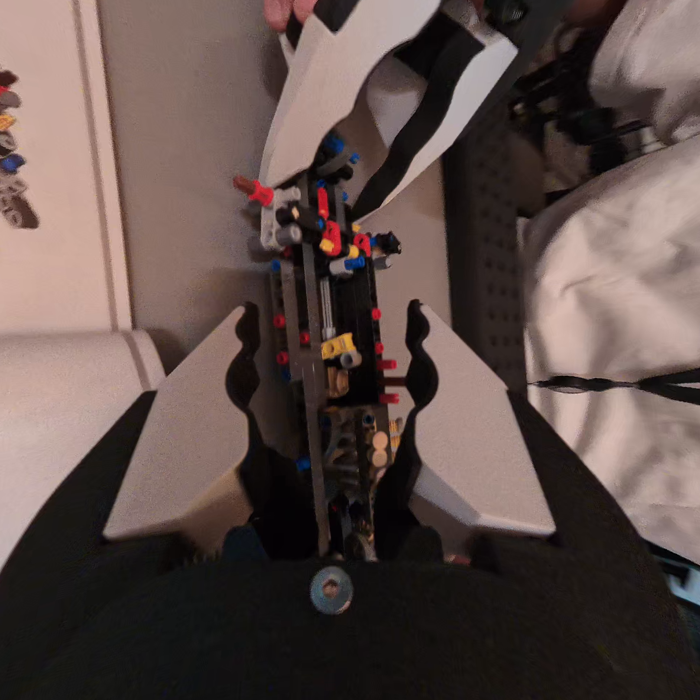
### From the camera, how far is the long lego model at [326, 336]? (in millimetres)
The depth is 167 millimetres.

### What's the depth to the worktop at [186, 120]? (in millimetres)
151 millimetres from the camera.

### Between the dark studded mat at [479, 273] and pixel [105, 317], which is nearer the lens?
Pixel [105, 317] is nearer.

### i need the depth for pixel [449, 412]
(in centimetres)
Around 8.7 centimetres.

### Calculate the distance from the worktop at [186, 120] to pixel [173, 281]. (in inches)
Roughly 2.9 inches in a straight line.

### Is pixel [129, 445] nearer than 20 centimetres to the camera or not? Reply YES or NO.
YES.

